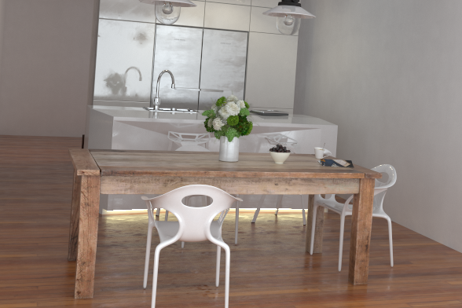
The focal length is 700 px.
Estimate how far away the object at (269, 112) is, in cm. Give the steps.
Opposite edges: (251, 112), (288, 113)
Physical span ≈ 38.7 cm
Span in the image = √((288 - 251)² + (113 - 112)²) = 37 px
Distance = focal length × physical span / span in the image = 700 × 38.7 / 37 = 732.2 cm
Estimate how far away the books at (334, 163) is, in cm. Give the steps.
Opposite edges: (319, 161), (353, 164)
Physical span ≈ 23.9 cm
Span in the image = √((353 - 319)² + (164 - 161)²) = 34 px
Distance = focal length × physical span / span in the image = 700 × 23.9 / 34 = 492.1 cm
